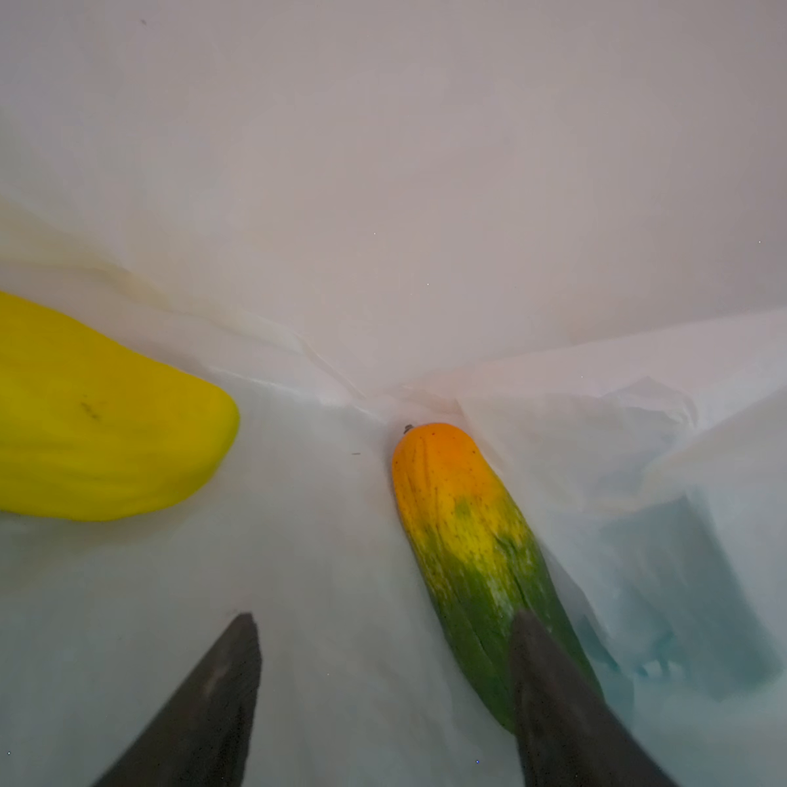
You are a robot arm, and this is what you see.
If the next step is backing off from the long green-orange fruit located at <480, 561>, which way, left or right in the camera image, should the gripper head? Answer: left
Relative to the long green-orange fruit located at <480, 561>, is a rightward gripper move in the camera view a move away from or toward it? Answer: toward
